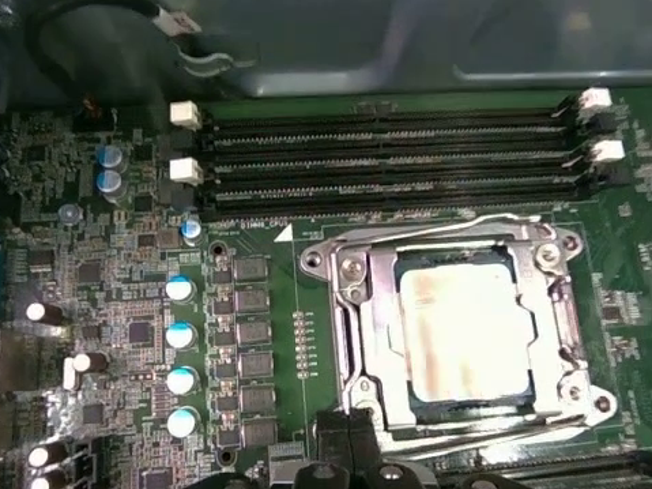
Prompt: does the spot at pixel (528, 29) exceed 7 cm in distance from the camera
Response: Yes.

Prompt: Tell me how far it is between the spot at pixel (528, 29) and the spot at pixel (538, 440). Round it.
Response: 14 cm.

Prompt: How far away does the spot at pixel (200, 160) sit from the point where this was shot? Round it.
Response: 18 cm.

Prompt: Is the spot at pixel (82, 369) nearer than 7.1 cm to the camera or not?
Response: No.

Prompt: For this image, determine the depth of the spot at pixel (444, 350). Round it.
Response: 18 cm.

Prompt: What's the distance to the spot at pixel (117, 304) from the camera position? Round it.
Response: 18 cm.

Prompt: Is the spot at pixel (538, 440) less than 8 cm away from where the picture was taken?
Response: No.

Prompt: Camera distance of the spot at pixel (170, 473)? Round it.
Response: 17 cm.

